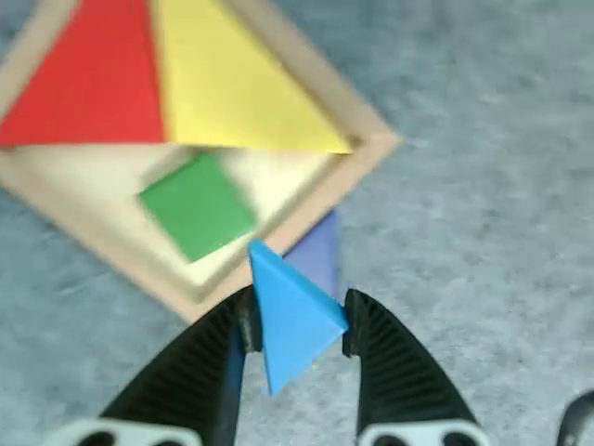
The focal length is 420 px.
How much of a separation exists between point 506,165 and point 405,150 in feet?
0.139

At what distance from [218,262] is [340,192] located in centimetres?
6.2

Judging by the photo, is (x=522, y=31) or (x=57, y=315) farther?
(x=57, y=315)

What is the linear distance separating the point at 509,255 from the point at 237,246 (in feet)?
0.393

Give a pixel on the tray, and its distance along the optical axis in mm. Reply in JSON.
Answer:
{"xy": [367, 158], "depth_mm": 161}

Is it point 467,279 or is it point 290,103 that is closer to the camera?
point 290,103

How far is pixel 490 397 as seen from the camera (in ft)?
0.703

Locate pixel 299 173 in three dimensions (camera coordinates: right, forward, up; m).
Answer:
(-0.003, 0.170, 0.020)

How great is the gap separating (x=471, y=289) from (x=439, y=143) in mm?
70

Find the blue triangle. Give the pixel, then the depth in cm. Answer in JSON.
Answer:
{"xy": [289, 301], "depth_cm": 11.5}

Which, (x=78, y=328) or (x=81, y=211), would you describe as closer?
(x=81, y=211)

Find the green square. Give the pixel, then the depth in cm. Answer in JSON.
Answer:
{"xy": [197, 207], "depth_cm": 16.6}

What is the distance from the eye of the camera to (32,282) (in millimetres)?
187

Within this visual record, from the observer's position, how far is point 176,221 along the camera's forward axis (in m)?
0.168

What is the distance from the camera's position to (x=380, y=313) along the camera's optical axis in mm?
114

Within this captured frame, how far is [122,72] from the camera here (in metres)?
0.148

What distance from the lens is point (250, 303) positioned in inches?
4.51

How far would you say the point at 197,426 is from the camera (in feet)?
0.255

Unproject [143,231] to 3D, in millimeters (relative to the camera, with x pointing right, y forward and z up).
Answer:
(-70, 178, -4)

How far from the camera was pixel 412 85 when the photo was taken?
16.1cm
